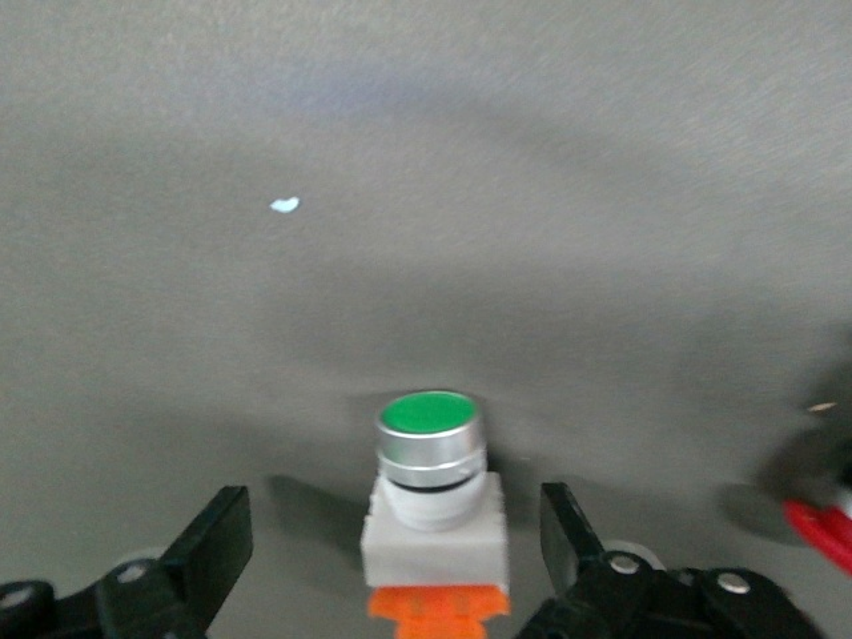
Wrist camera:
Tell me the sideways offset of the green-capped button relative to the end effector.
right 10 mm
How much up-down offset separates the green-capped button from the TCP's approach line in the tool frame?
up 33 mm
